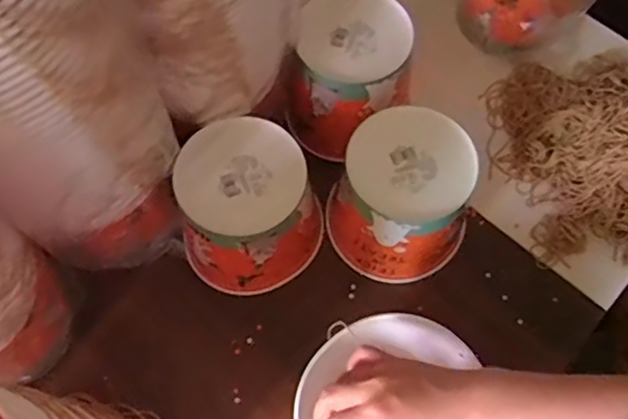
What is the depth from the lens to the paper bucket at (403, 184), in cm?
63.2
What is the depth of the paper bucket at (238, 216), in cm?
62.5
